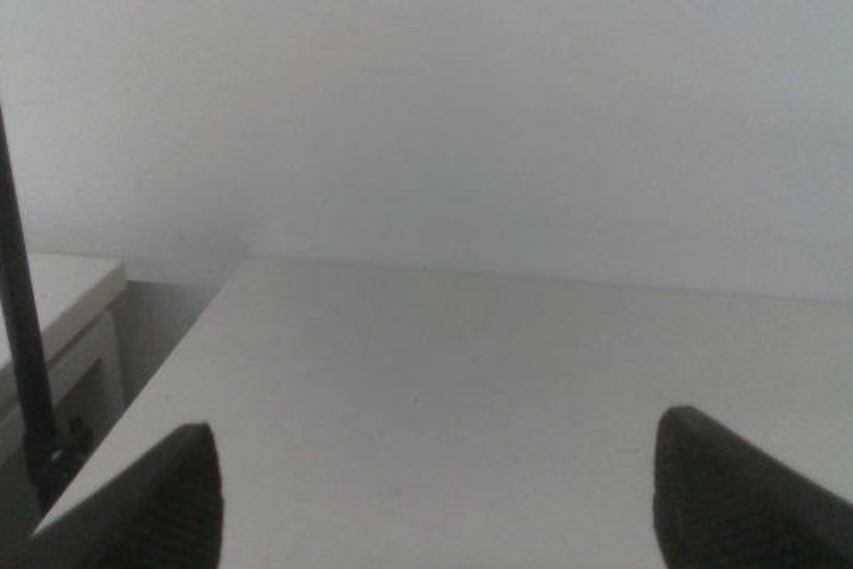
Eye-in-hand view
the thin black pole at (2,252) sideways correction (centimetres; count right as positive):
-25.1
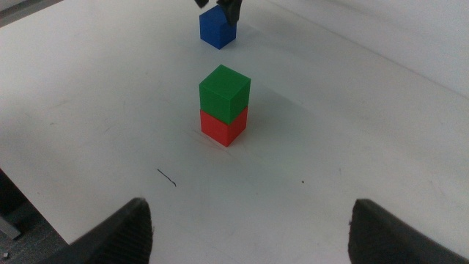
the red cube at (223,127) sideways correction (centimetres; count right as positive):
-2.4
